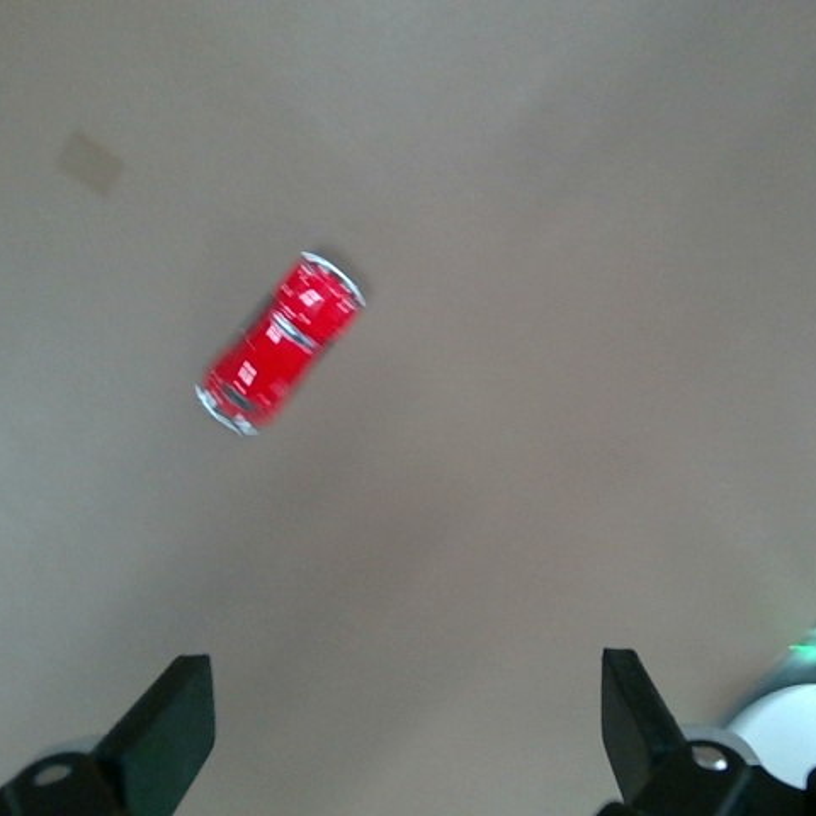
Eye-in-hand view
Measured from the fingertips, the red beetle toy at x=317, y=301 is 10 inches away.
